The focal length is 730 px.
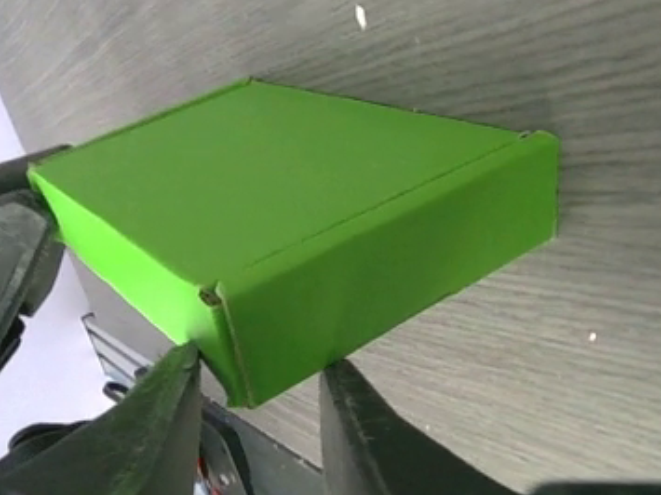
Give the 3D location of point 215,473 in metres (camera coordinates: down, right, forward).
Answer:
(0.160, -0.082, 0.505)

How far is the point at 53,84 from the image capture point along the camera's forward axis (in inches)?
18.97

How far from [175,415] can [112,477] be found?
0.079 ft

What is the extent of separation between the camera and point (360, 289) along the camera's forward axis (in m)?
0.136

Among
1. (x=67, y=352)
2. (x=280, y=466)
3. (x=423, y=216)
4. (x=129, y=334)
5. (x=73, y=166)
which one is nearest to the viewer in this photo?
(x=423, y=216)

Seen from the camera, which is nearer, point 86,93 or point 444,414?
point 444,414

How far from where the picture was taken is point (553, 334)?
0.584 ft

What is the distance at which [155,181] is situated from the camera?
0.574 feet

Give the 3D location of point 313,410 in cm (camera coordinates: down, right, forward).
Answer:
(7.4, -0.8, 32.7)

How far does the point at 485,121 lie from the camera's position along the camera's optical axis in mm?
169

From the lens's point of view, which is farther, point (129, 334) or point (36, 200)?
point (129, 334)

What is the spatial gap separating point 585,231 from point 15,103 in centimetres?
57.4

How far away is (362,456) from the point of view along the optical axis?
8.9 centimetres

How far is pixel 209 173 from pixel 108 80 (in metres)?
0.234

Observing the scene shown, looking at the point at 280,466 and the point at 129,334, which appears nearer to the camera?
the point at 280,466

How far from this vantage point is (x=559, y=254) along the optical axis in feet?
0.544

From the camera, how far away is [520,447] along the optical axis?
8.18 inches

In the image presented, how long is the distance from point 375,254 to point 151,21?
20.9 centimetres

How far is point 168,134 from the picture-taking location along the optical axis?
0.209 metres

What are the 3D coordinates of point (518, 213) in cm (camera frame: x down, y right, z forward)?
(-0.7, 3.8, 15.4)

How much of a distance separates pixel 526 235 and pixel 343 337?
48mm

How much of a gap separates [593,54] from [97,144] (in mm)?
141

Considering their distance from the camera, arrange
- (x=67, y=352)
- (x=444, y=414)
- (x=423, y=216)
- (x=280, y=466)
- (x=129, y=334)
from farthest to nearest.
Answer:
(x=67, y=352) > (x=129, y=334) > (x=280, y=466) > (x=444, y=414) > (x=423, y=216)
